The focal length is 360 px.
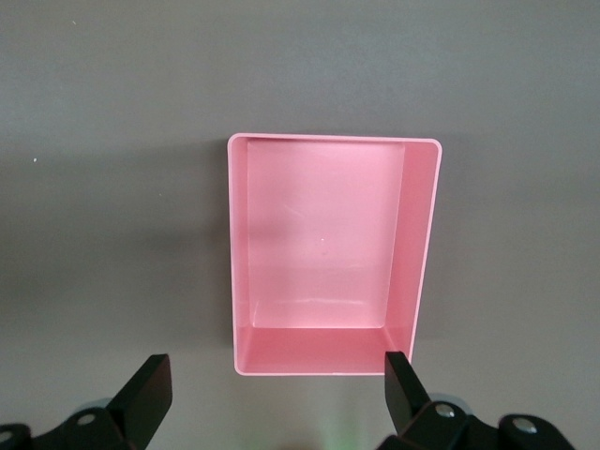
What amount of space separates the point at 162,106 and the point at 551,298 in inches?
25.96

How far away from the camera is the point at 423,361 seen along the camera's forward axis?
0.618 metres

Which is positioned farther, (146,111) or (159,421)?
(146,111)

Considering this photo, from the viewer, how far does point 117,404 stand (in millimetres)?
115

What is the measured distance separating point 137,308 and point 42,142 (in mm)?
272

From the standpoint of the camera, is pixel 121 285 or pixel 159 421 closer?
pixel 159 421

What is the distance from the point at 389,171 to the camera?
0.510 m

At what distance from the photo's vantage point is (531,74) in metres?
0.473

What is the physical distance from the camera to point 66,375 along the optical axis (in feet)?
1.985

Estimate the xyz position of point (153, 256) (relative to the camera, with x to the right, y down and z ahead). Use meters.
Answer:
(-0.222, 0.045, 0.539)

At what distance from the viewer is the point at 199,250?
0.539 metres

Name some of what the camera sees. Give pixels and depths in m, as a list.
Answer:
- pink plastic bin [333, 253]: 0.547 m

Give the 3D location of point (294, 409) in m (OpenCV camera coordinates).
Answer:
(-0.013, 0.325, 0.643)

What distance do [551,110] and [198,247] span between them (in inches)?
20.88

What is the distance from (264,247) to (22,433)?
44.5 centimetres

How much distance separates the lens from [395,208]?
0.528 m

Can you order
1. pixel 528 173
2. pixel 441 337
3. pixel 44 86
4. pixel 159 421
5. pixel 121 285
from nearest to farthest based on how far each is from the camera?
pixel 159 421
pixel 44 86
pixel 528 173
pixel 121 285
pixel 441 337

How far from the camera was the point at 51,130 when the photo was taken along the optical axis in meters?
0.477
